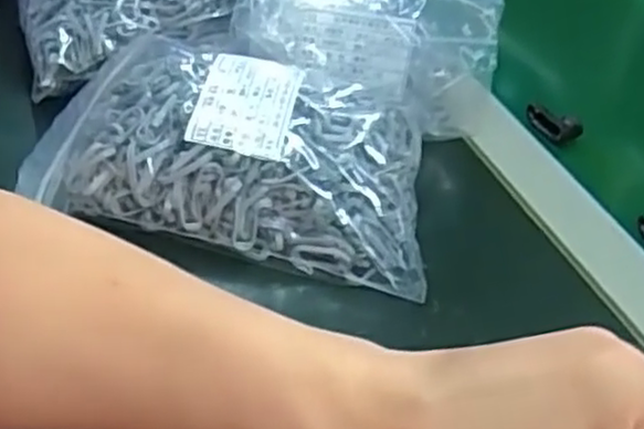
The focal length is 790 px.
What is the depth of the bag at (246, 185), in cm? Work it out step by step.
Endpoints: (17, 177), (427, 281)
Real span ≈ 24.0 cm
Apparent span = sqrt((427 - 17)^2 + (281 - 177)^2) = 423 px
Distance from the camera = focal length * real span / apparent span = 790 * 24.0 / 423 = 44.8 cm
